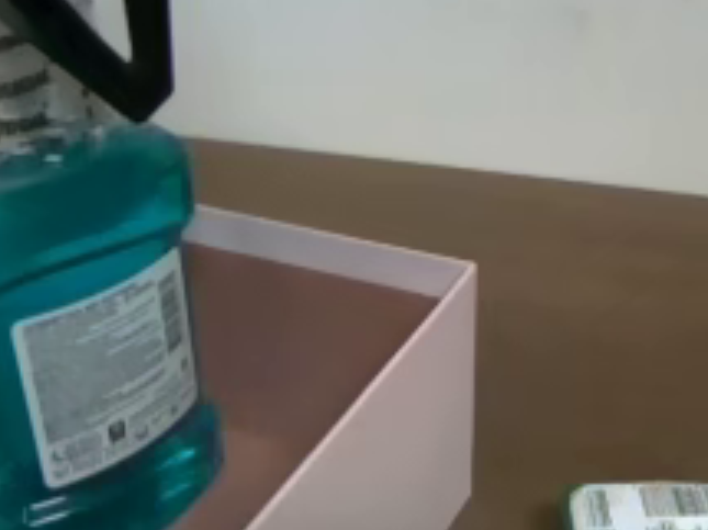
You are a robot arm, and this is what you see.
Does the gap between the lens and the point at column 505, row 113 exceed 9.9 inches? yes
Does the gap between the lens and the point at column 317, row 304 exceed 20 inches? no
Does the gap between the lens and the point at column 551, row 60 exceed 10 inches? yes
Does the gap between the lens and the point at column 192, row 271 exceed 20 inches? no
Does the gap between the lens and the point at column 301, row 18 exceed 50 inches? no
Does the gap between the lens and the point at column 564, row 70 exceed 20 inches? yes
